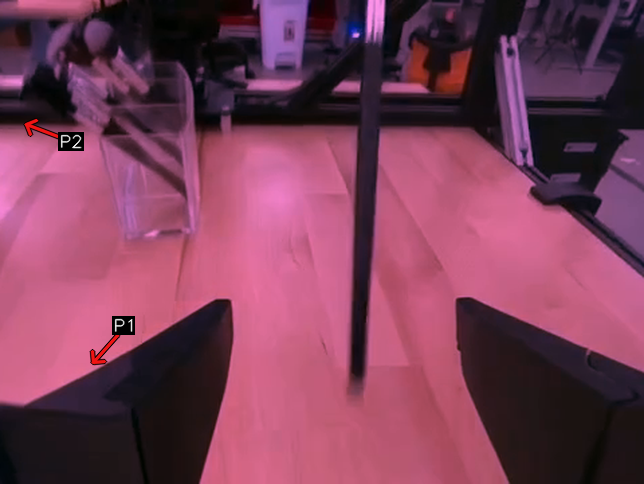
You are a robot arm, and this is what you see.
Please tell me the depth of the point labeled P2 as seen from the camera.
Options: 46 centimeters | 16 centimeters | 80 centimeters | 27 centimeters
46 centimeters
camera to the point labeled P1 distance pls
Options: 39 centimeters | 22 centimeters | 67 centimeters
22 centimeters
